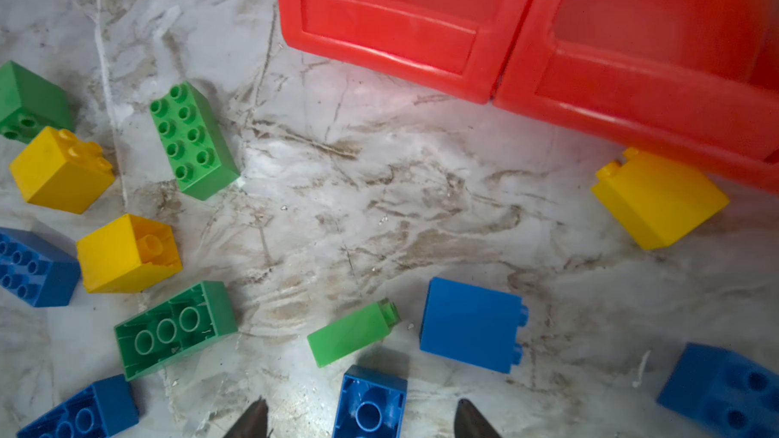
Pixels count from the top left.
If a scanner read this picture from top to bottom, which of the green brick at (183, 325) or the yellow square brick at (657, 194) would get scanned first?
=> the yellow square brick
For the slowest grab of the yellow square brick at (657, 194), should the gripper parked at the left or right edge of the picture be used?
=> left
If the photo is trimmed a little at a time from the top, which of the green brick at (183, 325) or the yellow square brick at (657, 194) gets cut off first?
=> the yellow square brick
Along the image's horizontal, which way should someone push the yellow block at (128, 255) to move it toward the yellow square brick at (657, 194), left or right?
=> right
